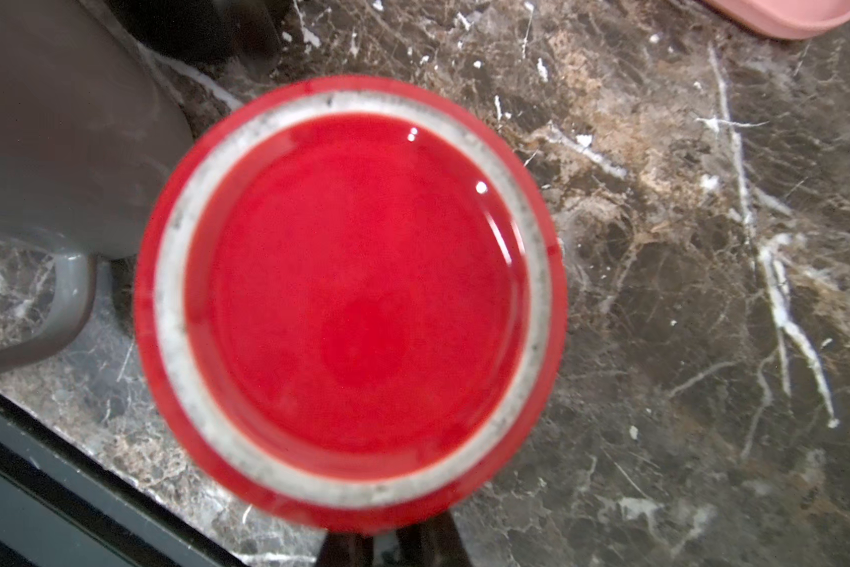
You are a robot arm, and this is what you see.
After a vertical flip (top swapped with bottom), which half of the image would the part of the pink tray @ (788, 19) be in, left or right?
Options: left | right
right
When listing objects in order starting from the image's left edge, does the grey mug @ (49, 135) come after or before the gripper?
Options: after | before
before
